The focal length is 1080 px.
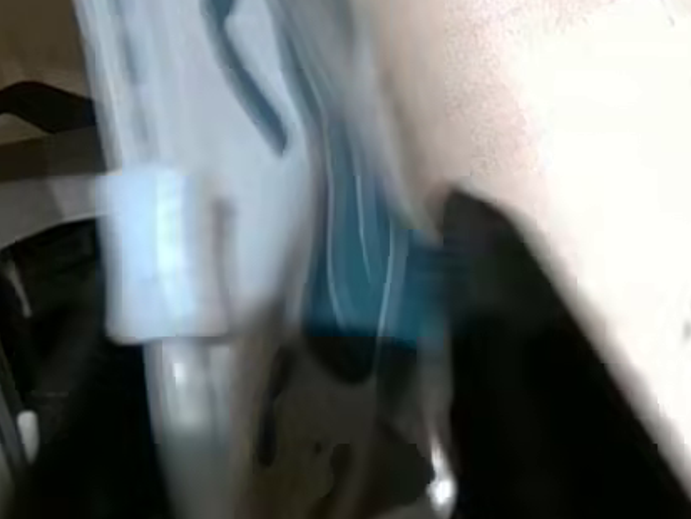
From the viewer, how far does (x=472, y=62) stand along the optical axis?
268 millimetres

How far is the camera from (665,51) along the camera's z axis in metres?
0.26

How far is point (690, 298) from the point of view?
0.828ft

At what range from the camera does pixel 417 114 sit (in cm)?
27.1

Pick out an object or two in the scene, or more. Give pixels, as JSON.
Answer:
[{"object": "white slider", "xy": [163, 253]}]

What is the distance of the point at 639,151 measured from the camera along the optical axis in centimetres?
25.9

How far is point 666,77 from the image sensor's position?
10.28 inches
